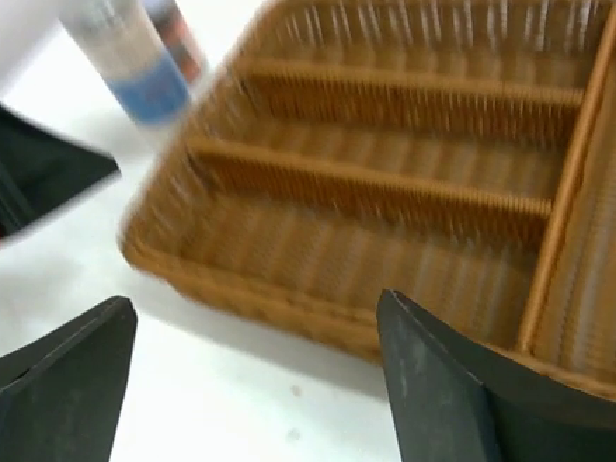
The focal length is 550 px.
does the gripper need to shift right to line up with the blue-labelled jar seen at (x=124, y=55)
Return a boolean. False
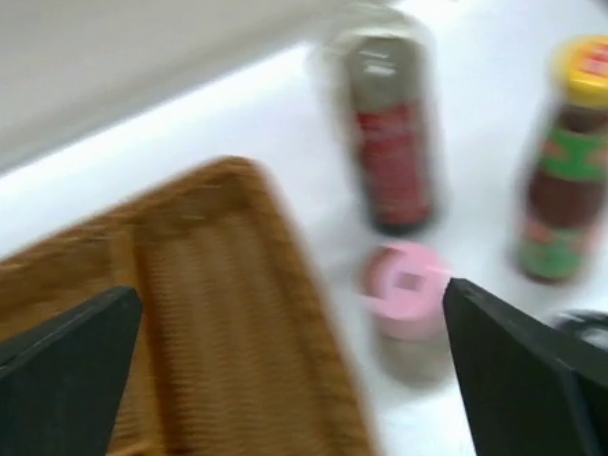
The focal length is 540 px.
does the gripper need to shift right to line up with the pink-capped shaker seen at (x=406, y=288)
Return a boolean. True
